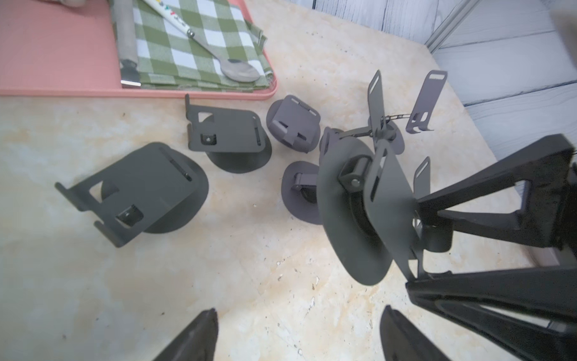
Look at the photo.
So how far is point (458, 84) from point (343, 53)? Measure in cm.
Straight line: 43.2 centimetres.
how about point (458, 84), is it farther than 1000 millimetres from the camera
no
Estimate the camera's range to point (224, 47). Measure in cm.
30.8 centimetres, roughly.
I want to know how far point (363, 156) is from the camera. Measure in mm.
I'd say 118 millimetres.
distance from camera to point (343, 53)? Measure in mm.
Roughly 466 millimetres.
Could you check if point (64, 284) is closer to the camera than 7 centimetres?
no
